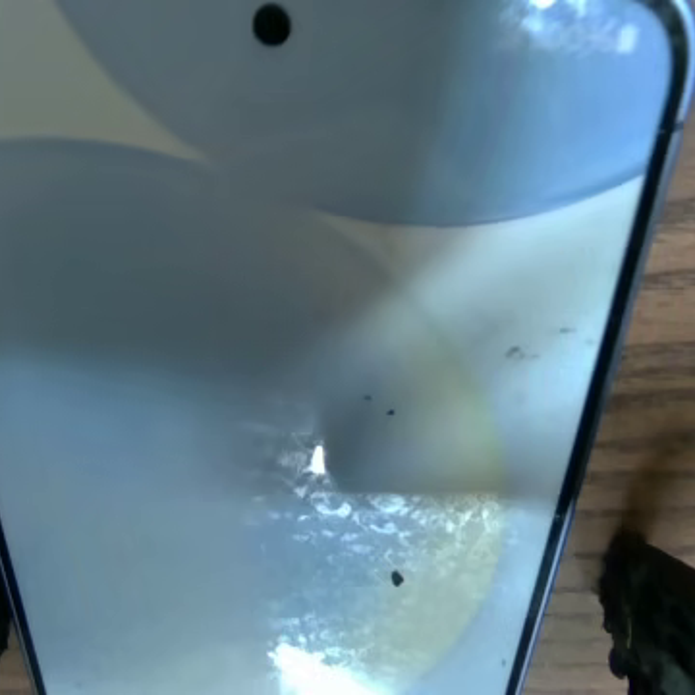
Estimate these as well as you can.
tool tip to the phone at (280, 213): 2.3 inches.
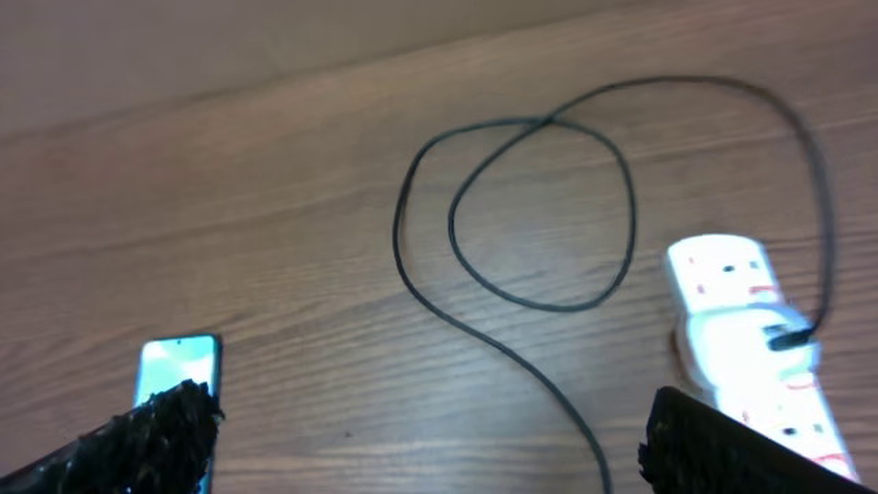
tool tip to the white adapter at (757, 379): 10.6 inches.
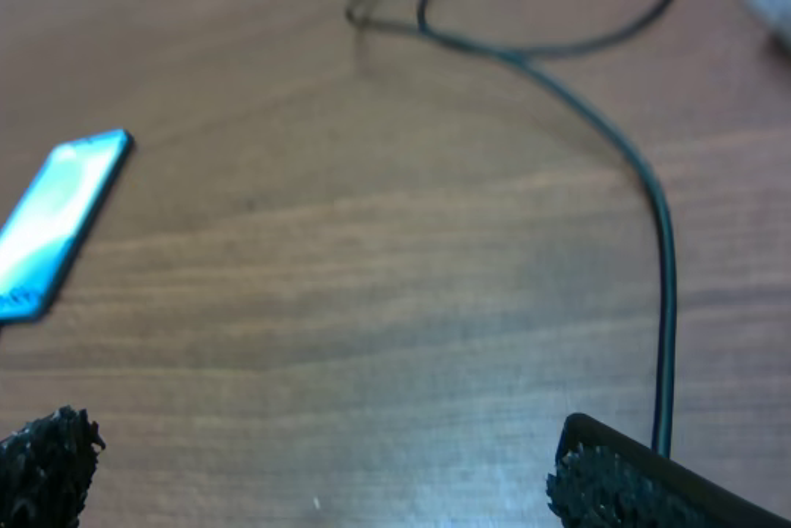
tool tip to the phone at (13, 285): 10.5 inches.
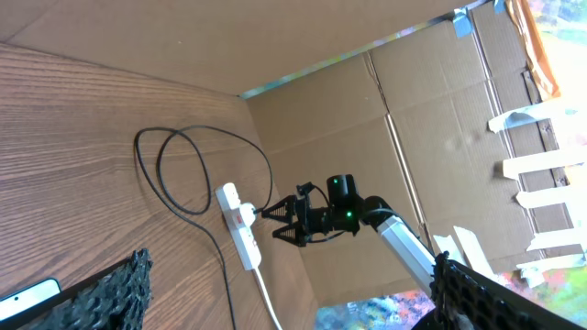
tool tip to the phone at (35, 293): 13.3 inches.
